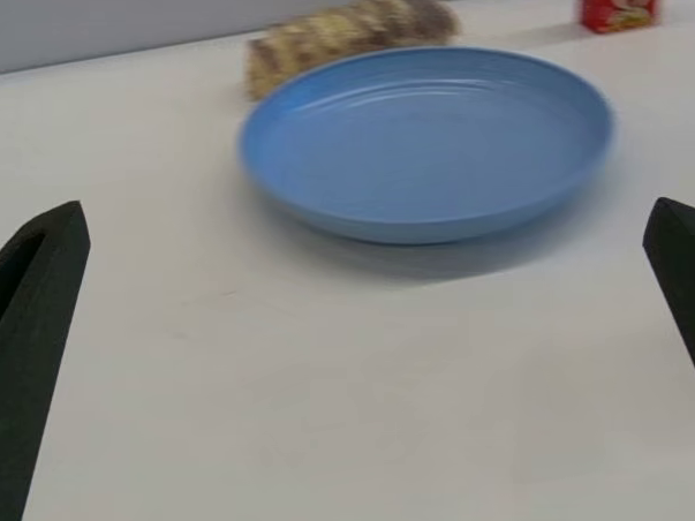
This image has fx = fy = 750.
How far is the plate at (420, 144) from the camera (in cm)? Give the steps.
Real span ≈ 19.2 cm
Edges: (240, 145), (609, 145)
Span in the image = 609 - 240 = 369 px
Depth = focal length · real span / span in the image = 750 · 19.2 / 369 = 39.0 cm
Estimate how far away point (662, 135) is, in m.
0.412
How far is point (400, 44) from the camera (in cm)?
50.2
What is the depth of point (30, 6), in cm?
58.8
